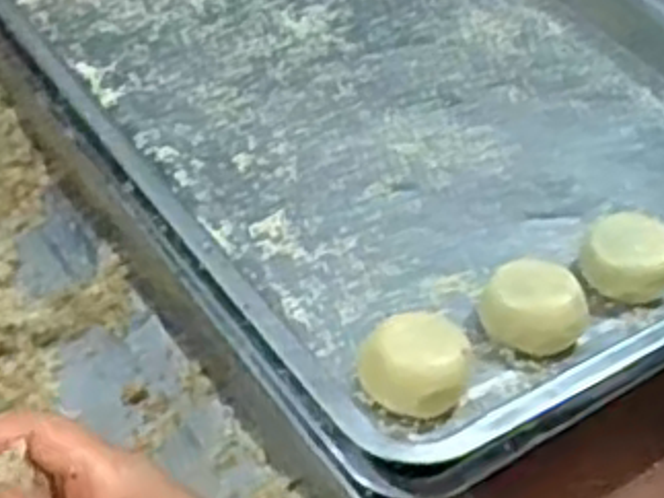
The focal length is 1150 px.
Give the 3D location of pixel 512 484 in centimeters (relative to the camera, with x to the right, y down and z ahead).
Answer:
(9.1, 11.8, 57.7)

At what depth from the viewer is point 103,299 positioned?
0.651 meters

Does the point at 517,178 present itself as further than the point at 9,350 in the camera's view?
Yes

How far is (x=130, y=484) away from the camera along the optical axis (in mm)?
420

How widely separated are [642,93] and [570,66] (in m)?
0.054

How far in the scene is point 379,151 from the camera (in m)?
0.710

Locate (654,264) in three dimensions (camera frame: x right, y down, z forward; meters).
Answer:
(0.172, 0.008, 0.612)

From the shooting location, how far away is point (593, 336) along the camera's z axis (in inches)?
24.03

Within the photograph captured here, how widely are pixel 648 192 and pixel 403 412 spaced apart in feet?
0.766

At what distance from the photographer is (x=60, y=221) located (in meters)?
0.685

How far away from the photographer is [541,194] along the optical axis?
68.5cm

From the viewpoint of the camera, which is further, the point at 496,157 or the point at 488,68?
the point at 488,68

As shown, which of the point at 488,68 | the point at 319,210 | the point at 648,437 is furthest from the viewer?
the point at 488,68

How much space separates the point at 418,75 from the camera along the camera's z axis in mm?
762

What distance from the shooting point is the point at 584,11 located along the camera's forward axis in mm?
804

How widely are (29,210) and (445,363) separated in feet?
0.928

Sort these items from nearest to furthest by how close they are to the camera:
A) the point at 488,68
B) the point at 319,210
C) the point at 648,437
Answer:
the point at 648,437
the point at 319,210
the point at 488,68

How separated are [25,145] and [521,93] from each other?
323mm

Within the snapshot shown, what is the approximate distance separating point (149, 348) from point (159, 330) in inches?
0.50

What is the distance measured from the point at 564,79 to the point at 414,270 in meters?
0.216

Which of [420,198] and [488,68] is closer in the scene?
[420,198]

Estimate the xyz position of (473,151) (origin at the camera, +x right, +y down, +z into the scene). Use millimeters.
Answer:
(88, -61, 712)

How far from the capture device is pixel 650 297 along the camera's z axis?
642mm
